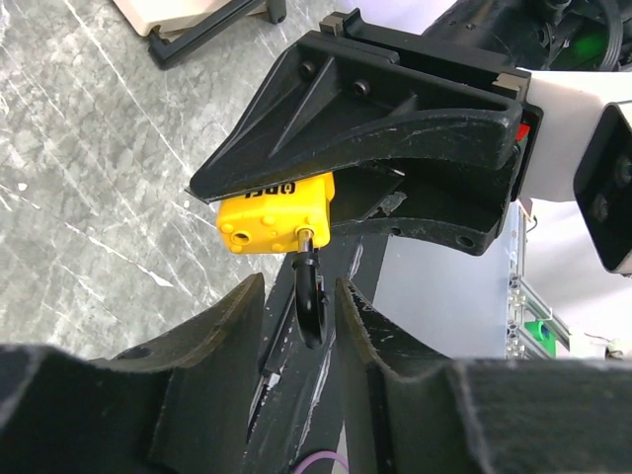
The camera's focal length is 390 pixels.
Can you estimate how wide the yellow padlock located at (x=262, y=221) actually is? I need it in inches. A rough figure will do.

Around 1 inch

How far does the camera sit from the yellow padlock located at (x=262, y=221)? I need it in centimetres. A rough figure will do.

Around 15 centimetres

